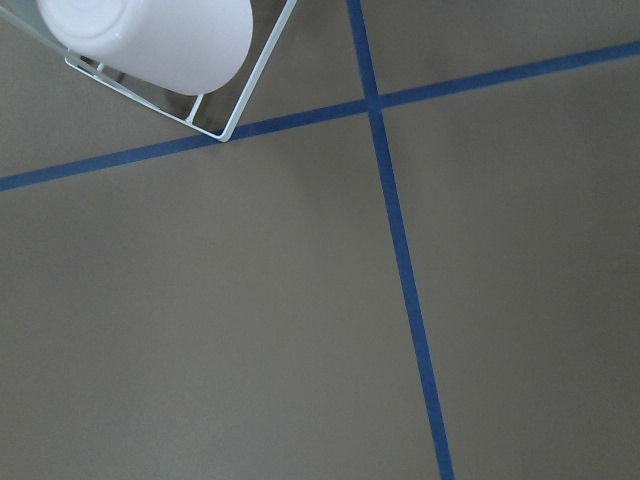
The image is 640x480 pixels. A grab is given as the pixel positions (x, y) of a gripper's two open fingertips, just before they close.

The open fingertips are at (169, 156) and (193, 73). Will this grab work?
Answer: No

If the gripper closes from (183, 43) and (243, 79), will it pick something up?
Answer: No

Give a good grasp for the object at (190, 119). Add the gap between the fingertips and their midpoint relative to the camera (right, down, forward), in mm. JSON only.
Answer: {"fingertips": [[237, 76], [267, 91]], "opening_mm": 25, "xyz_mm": [-50, -117, 342]}

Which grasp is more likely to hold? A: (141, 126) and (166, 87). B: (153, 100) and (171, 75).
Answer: A

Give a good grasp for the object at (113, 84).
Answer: [[132, 115], [149, 84]]

